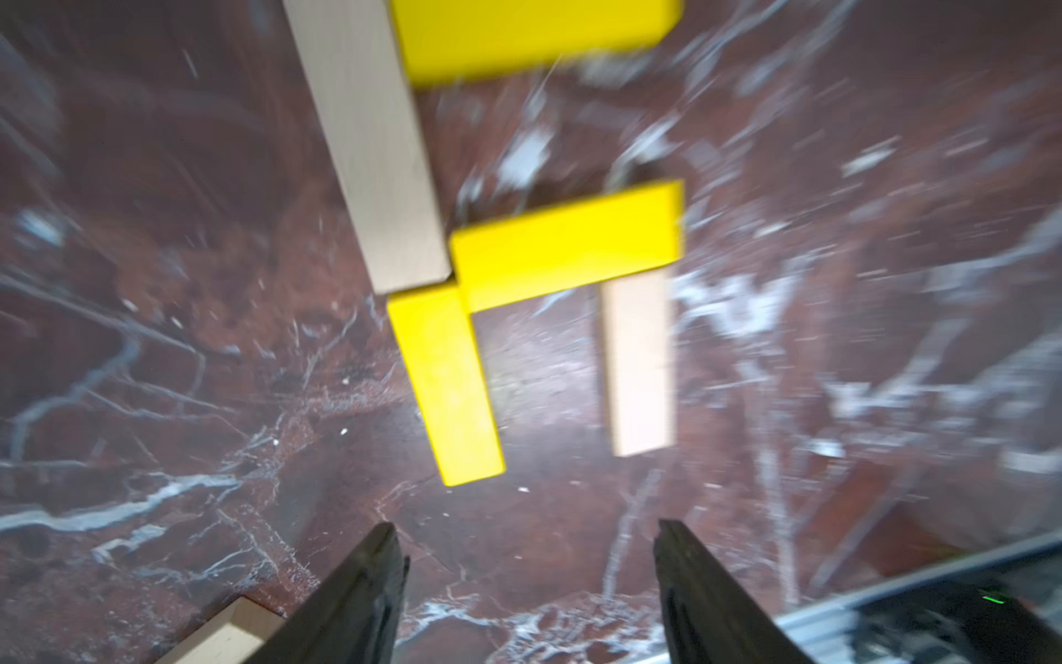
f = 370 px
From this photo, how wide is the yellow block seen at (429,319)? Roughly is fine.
3 cm
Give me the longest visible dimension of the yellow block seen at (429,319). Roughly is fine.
9 cm
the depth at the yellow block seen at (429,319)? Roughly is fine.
15 cm
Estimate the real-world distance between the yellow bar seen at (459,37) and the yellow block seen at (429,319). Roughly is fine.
9 cm
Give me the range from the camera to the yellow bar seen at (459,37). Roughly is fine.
12 cm
